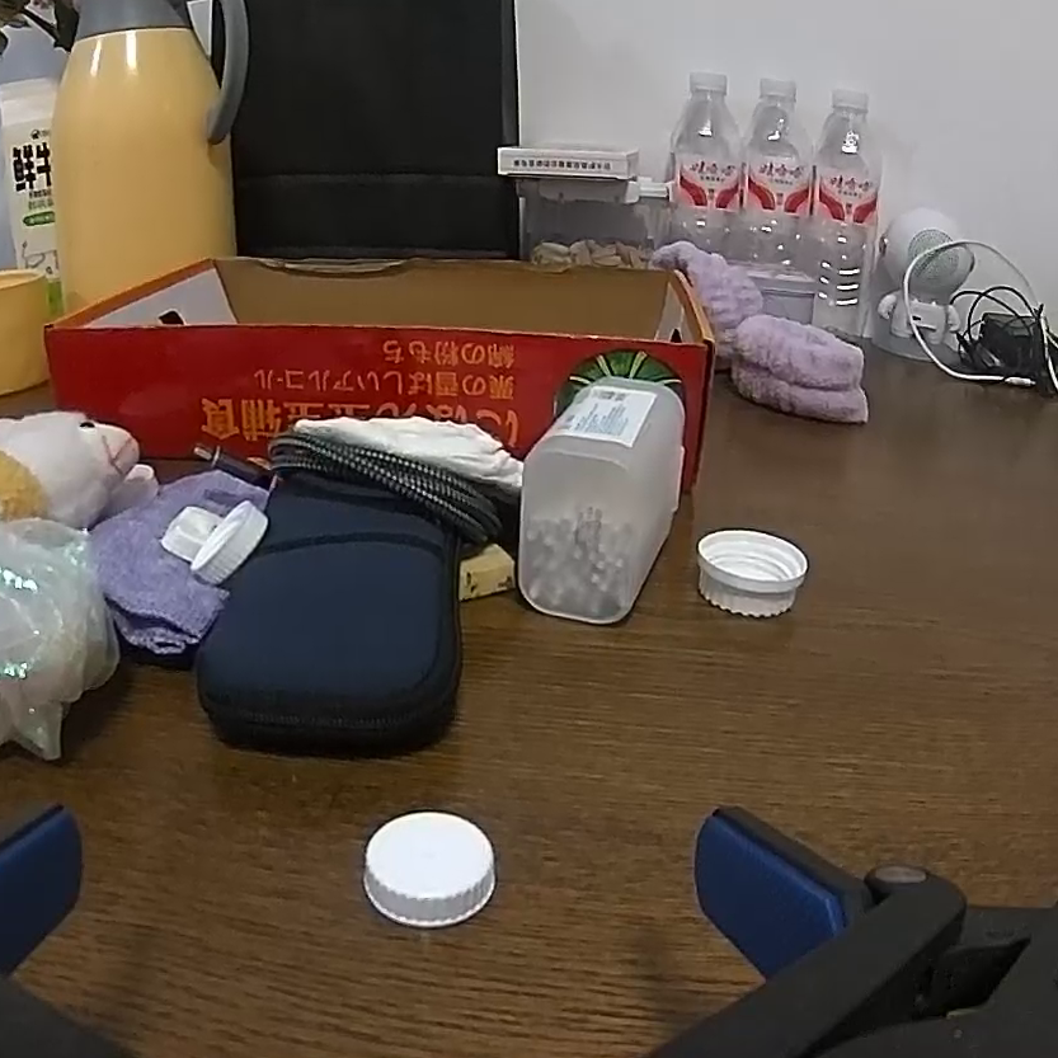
Q: Which is the closer of the two, the thermos or the white cap?
A: The white cap.
Q: what is distance between the jar at (600, 507) and the brown wood-grain desk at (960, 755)
[cm] Roughly is fine.
A: 14 centimetres.
Q: depth of the brown wood-grain desk
[cm] Roughly is fine.
A: 24 centimetres.
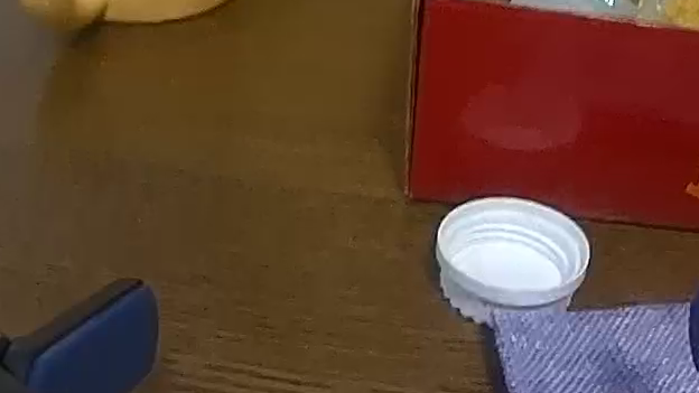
Q: depth of the white cap
[cm] Roughly is fine.
A: 21 centimetres.
